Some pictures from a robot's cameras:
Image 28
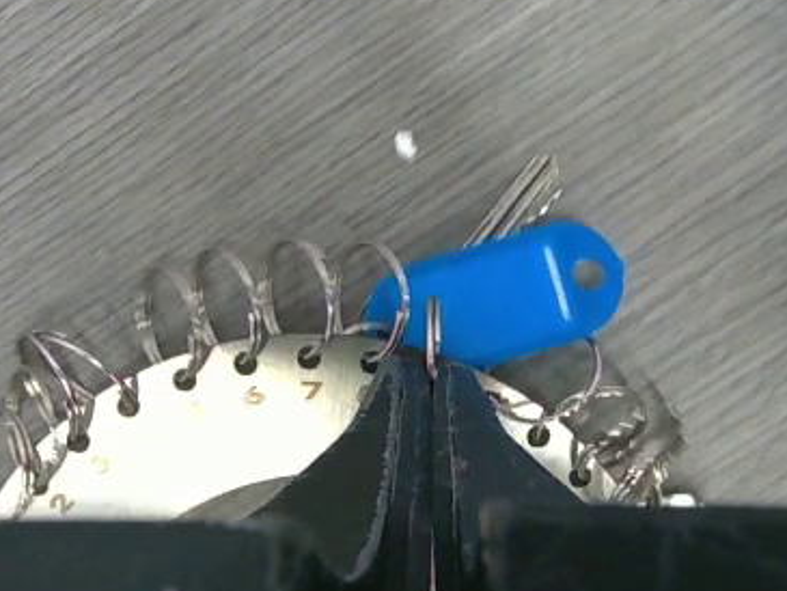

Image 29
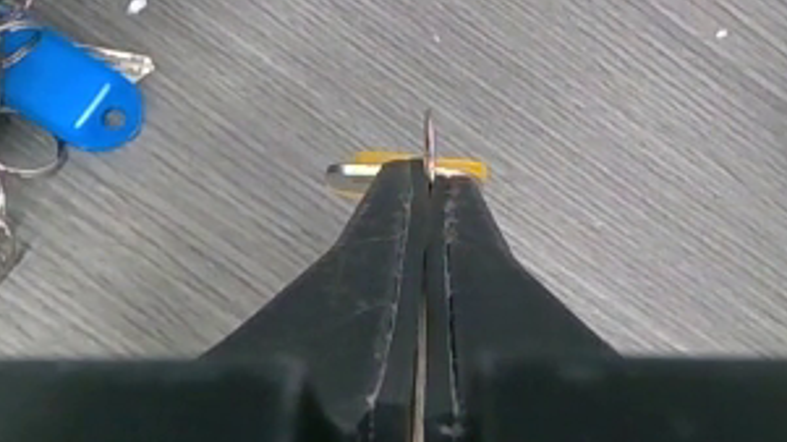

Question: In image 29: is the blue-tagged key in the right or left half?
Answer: left

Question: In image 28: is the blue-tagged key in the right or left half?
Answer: right

